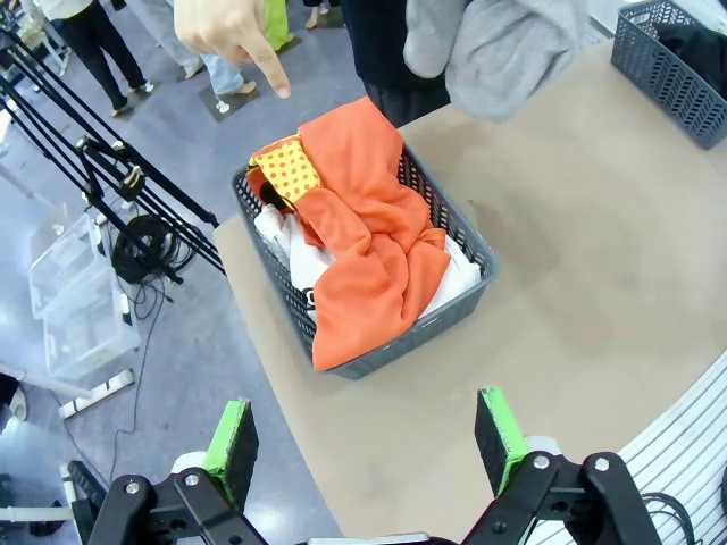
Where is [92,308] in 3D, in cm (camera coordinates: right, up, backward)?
(-134.0, -17.1, -172.4)

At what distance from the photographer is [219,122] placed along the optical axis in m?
2.054

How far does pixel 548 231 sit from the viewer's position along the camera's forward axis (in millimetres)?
547

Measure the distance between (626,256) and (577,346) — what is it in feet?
0.528

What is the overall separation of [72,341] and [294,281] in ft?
6.111

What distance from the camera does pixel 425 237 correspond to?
1.469 feet

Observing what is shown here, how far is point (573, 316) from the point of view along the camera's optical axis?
0.495 meters

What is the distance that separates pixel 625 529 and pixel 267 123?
2.150 m

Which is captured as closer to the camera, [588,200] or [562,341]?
[562,341]

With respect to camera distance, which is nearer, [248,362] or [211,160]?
[248,362]

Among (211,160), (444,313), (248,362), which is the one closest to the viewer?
(444,313)

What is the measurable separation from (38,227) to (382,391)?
276.8 cm

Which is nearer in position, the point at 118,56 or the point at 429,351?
the point at 429,351

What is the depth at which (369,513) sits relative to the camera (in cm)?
44.7

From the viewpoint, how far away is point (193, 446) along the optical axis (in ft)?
4.528

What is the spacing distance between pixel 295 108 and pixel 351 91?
0.977 ft

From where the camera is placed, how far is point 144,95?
2351 millimetres

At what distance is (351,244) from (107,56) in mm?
3355

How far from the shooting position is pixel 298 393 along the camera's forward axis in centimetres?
52.3

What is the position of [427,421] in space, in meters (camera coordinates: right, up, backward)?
(0.080, -0.183, -0.480)

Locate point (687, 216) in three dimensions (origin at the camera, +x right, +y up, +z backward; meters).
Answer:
(0.524, 0.093, -0.509)

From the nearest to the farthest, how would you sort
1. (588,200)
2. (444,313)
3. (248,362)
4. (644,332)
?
(444,313), (644,332), (588,200), (248,362)

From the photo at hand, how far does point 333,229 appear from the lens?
0.435 meters
